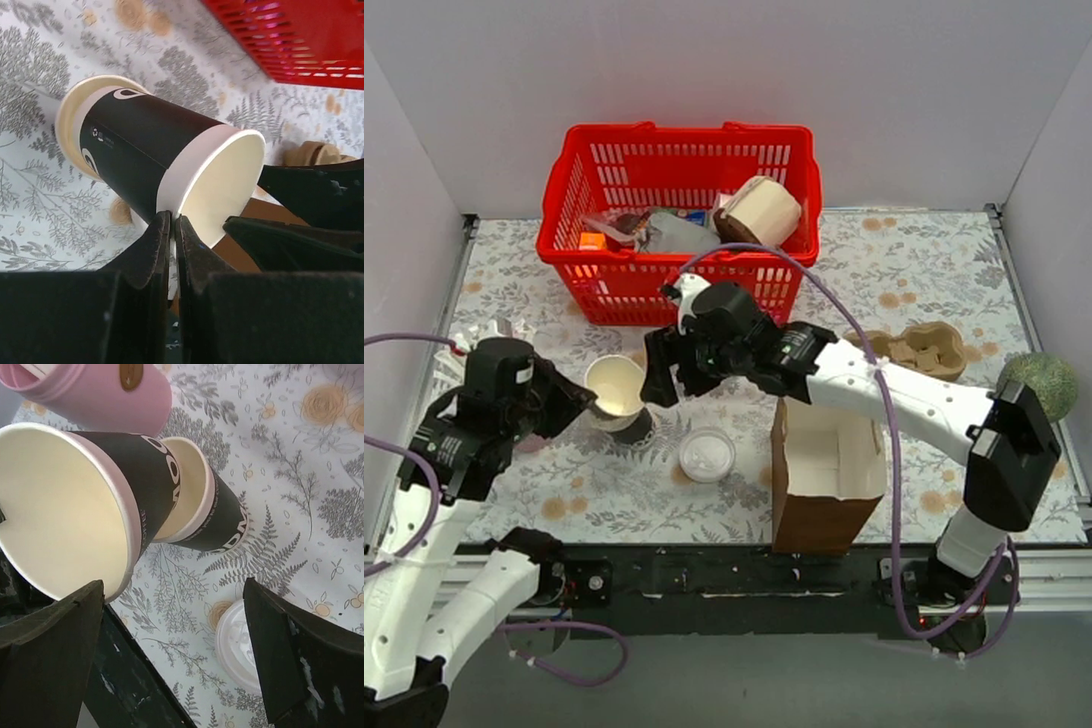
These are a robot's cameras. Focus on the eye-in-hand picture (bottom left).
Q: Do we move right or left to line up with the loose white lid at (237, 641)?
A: right
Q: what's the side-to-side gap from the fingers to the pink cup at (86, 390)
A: 0.080 m left
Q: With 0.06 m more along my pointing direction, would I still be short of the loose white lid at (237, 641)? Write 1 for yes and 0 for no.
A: 0
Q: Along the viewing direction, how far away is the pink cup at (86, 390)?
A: ~0.262 m
